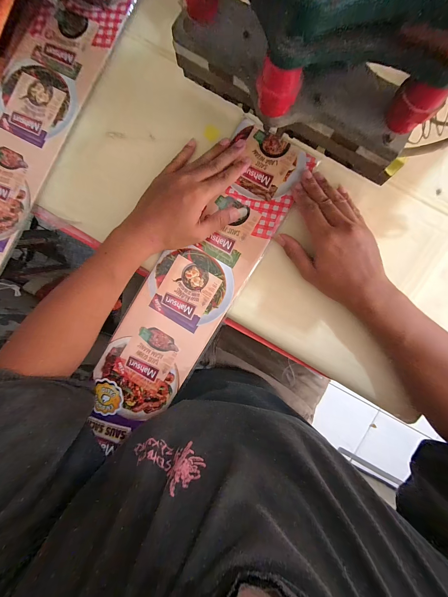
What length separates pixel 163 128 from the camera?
34.3 cm

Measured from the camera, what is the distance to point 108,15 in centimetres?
33.1

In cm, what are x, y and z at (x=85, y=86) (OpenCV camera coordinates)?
(-20.0, -30.7, 33.4)

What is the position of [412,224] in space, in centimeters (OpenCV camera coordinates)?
(26.0, -10.3, 32.0)

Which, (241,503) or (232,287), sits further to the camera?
(232,287)

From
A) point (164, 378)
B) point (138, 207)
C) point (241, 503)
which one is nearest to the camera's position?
point (241, 503)

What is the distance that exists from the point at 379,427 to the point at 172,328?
4.022 feet

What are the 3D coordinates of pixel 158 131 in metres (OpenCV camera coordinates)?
(-0.096, -0.247, 0.342)

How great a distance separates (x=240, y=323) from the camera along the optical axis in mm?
341

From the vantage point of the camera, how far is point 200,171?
307 mm

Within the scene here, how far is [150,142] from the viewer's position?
1.115 feet

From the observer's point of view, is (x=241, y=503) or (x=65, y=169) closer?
(x=241, y=503)

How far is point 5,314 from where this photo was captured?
1.489 ft

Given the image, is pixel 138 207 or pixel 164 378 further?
pixel 164 378

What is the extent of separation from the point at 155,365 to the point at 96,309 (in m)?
0.114

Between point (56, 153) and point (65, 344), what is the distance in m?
0.276

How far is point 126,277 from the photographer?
31.2 centimetres

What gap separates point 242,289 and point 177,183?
0.164 metres

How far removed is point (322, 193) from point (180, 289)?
9.17 inches

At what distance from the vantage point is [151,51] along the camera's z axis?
0.340 meters

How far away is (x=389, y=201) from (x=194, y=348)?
34.4 cm

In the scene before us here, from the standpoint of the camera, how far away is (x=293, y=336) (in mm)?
337

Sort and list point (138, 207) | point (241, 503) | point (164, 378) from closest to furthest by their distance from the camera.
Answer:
1. point (241, 503)
2. point (138, 207)
3. point (164, 378)
